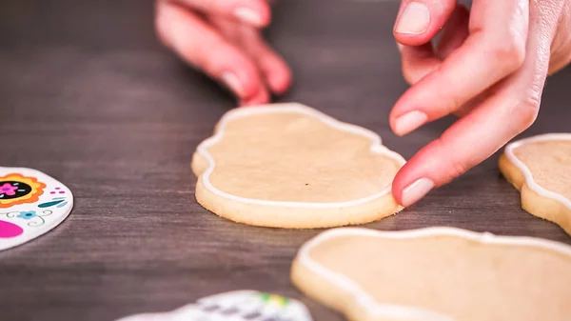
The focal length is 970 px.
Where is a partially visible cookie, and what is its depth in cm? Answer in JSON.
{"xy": [295, 169], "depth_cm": 32.3}
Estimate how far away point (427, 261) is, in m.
0.277
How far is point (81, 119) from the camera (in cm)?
37.9
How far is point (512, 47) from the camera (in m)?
0.284
